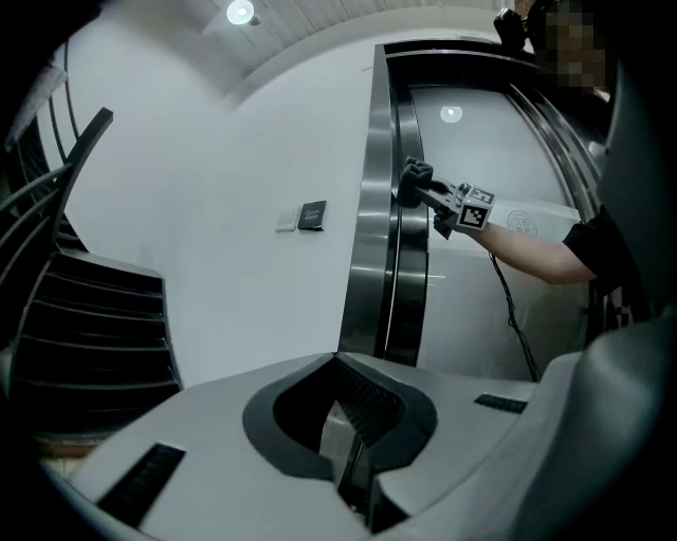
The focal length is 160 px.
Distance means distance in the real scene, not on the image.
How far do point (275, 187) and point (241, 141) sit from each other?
3.054ft

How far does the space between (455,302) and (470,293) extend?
53 millimetres

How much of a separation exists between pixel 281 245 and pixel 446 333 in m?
0.56

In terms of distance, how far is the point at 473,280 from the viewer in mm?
384

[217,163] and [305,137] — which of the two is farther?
[217,163]

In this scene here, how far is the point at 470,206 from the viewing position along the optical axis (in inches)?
10.20

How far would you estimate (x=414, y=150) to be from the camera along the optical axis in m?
0.54

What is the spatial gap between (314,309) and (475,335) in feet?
1.49

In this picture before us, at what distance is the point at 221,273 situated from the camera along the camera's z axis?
1.991 feet

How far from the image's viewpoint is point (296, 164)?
0.55 meters

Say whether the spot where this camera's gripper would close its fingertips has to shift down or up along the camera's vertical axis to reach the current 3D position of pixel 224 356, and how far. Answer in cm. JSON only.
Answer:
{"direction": "down", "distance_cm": 29.9}

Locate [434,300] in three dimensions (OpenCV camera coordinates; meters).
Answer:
(0.281, 0.100, 0.419)

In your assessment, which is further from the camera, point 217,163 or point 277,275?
point 217,163

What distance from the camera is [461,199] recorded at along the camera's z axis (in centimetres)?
28.5

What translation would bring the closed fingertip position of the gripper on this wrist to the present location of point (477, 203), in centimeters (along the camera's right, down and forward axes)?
(27.4, -18.1, 13.9)

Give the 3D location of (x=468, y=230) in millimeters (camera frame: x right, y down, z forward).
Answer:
(301, -83, 305)

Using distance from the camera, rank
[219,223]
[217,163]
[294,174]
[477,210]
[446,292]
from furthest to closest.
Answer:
[217,163]
[219,223]
[294,174]
[446,292]
[477,210]

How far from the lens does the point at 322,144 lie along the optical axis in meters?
0.52

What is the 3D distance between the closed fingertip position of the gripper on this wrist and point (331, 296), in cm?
26.3

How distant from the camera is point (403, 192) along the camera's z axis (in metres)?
0.35

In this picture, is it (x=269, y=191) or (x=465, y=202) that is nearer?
(x=465, y=202)

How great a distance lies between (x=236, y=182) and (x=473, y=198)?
40.62 inches

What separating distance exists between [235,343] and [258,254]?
337 millimetres

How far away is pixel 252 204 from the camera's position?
0.61m

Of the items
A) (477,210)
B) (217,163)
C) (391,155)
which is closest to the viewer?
(477,210)

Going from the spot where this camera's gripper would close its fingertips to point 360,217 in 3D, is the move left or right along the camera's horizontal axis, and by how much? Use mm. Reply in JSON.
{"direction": "right", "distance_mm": 41}

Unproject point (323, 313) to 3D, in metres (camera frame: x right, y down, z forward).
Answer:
(-0.035, 0.112, 0.371)
